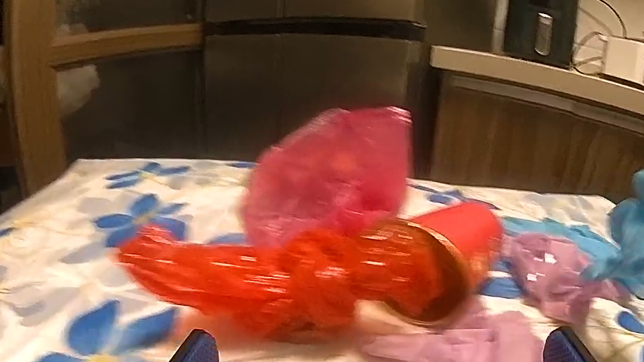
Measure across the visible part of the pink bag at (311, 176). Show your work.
Actual size ≈ 10.5 cm
Endpoints: (248, 186), (409, 161)
Size in the image = √((409 - 248)² + (186 - 161)²) = 163 px
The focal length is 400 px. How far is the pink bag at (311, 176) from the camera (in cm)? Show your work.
Depth = focal length × actual size / size in the image = 400 × 10.5 / 163 = 25.8 cm
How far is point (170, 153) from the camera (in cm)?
120.2
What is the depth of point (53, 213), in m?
0.29
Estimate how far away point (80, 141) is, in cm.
88.0
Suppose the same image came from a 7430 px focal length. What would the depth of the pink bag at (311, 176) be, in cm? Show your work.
Depth = focal length × actual size / size in the image = 7430 × 10.5 / 163 = 478.6 cm
